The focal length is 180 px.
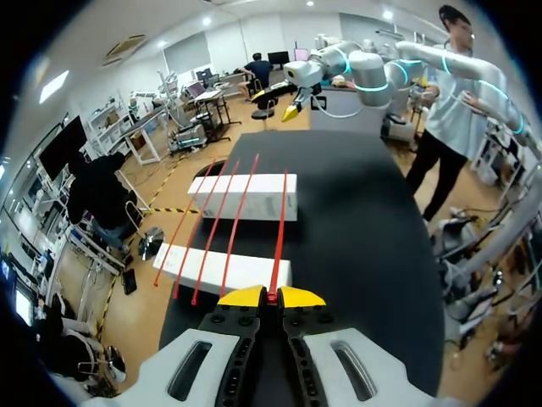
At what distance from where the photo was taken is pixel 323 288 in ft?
1.137

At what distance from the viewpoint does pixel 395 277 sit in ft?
1.071

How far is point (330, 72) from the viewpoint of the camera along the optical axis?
37.7 centimetres

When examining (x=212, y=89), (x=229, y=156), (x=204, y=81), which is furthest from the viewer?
(x=204, y=81)

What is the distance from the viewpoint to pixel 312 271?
0.376m

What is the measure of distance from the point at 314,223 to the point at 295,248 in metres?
0.086

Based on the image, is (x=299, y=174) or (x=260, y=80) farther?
(x=260, y=80)

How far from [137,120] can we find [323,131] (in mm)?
5018

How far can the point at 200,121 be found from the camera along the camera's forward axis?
2.332m

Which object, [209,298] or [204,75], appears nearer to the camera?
[209,298]

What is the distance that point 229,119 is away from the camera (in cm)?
279.5

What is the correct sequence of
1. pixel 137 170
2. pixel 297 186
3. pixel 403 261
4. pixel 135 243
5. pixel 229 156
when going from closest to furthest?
pixel 403 261
pixel 297 186
pixel 229 156
pixel 135 243
pixel 137 170

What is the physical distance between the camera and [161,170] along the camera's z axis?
227.6cm

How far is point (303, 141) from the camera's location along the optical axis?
0.726 m

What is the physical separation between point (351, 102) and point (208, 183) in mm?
1642

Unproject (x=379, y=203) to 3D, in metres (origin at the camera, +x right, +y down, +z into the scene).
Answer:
(0.309, -0.018, 0.466)

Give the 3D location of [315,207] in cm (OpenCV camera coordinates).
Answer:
(11.2, -0.7, 49.0)

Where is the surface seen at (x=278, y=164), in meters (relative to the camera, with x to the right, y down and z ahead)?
(0.011, -0.162, 0.634)

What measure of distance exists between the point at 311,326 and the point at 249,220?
43.2 centimetres

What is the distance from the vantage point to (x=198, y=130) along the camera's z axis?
2259 millimetres

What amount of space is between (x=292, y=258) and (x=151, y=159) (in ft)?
10.493

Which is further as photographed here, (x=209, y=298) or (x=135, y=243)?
(x=135, y=243)

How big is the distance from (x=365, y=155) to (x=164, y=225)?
1790 mm
